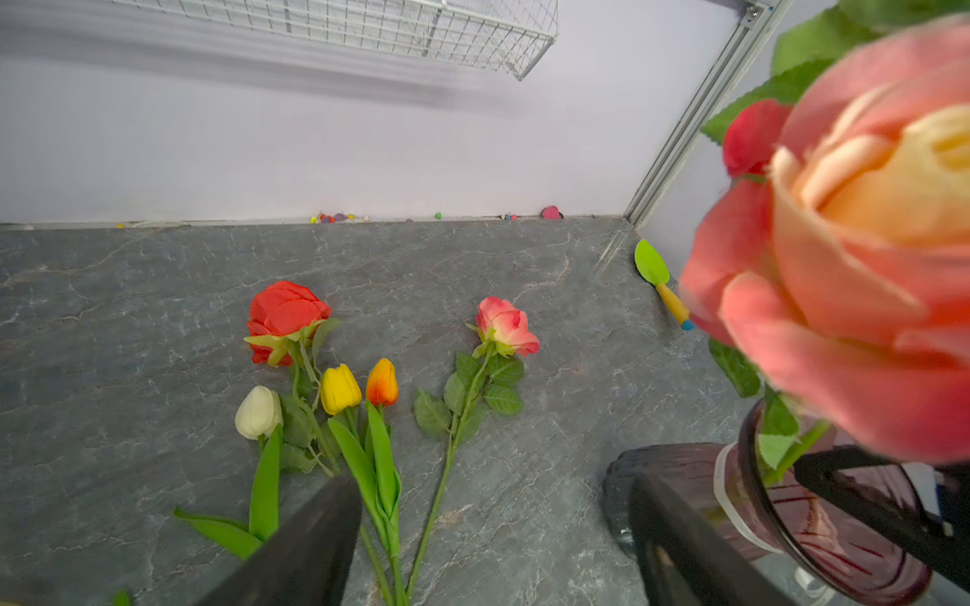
* **fingertips to the red rose seen at 288,308 (centimeters):** 33.7
* **the yellow tulip seen at 338,386 depth value (centimeters):** 33.6
* **sideways alignment to the yellow tulip seen at 338,386 (centimeters; positive means right):** -14.9
